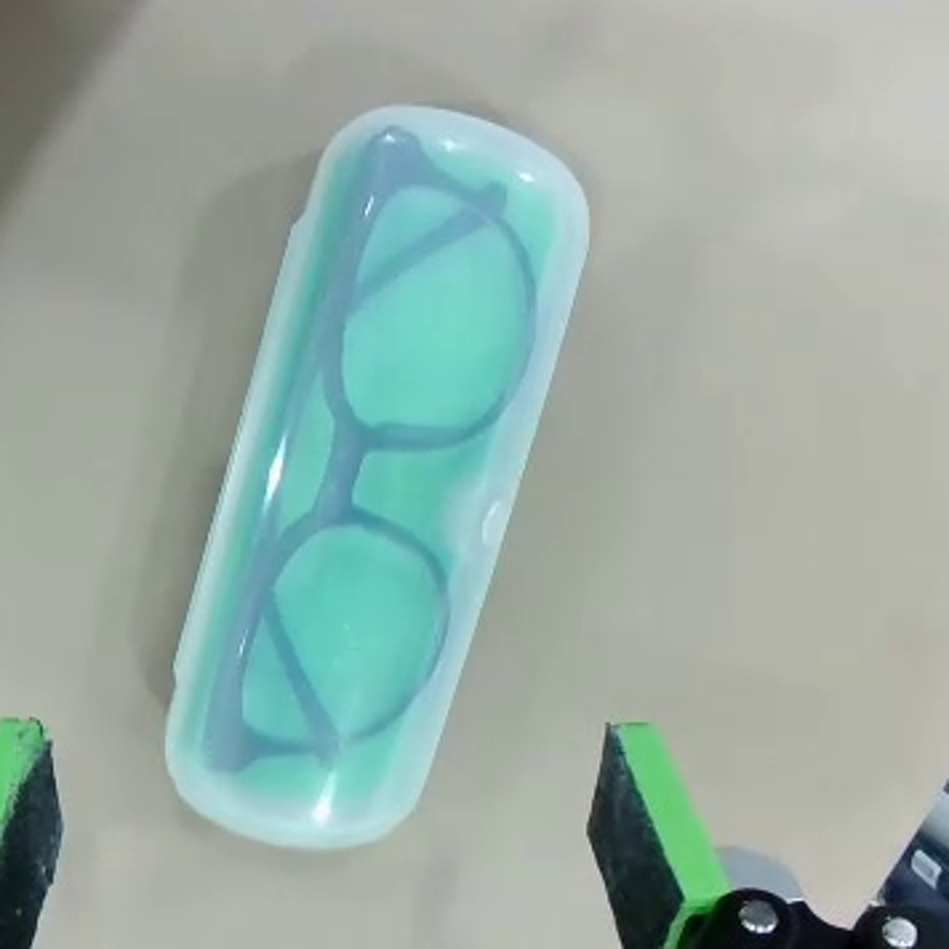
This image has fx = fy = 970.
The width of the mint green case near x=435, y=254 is 6.1 cm.
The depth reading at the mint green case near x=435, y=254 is 19.5 cm.
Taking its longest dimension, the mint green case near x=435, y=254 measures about 17.3 cm.
